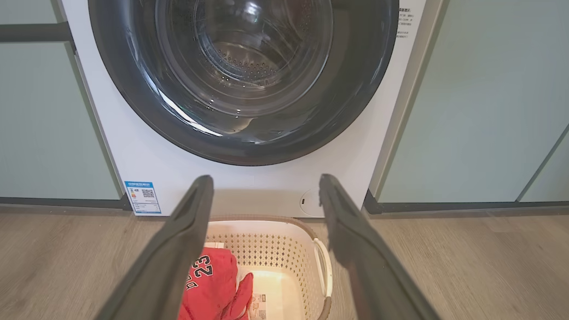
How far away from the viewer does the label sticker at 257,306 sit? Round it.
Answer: 0.55 m.
